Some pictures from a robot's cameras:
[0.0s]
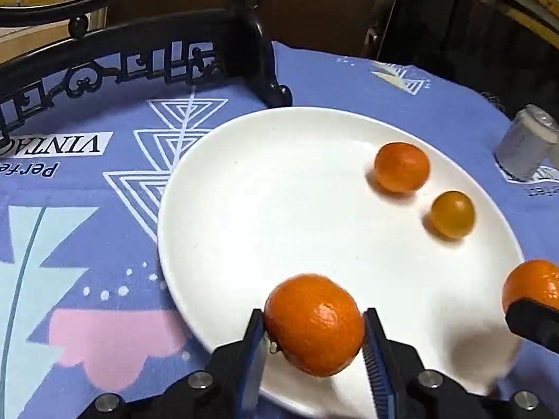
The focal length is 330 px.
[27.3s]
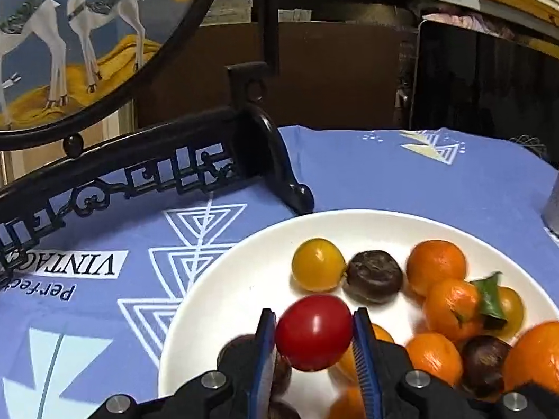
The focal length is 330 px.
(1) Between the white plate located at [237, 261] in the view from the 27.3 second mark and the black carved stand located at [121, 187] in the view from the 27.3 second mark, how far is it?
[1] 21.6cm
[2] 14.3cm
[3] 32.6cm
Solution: [2]
